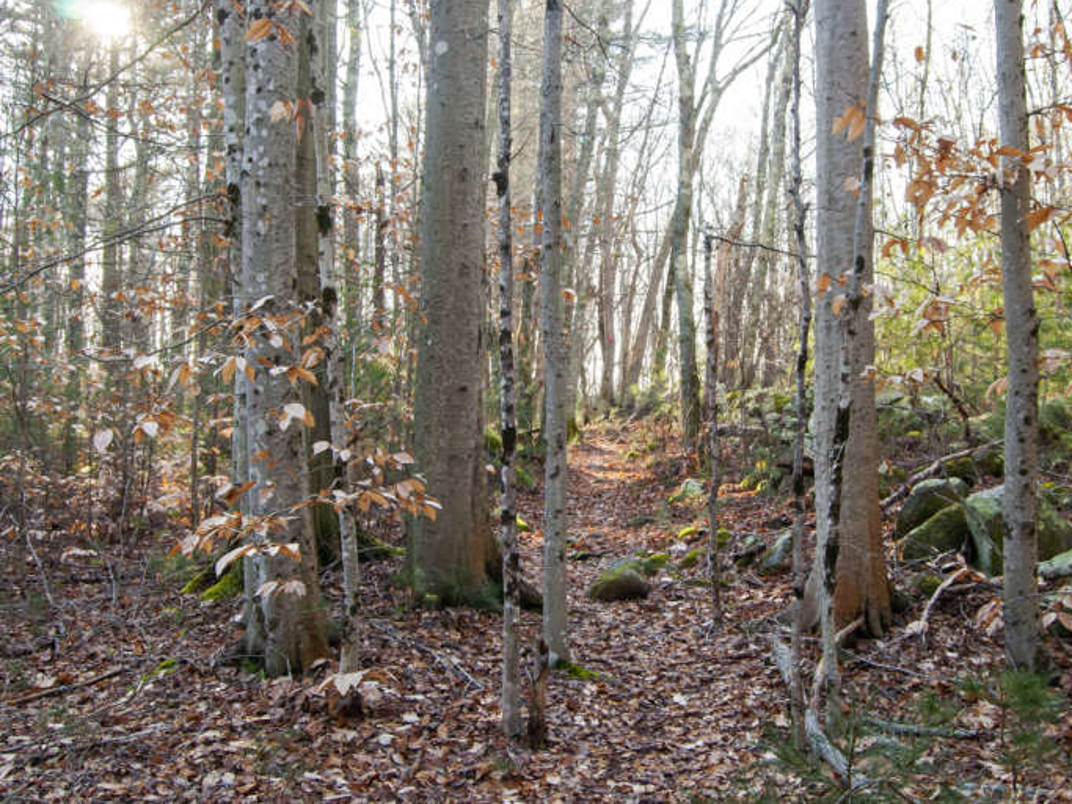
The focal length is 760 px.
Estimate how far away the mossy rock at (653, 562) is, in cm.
807.0
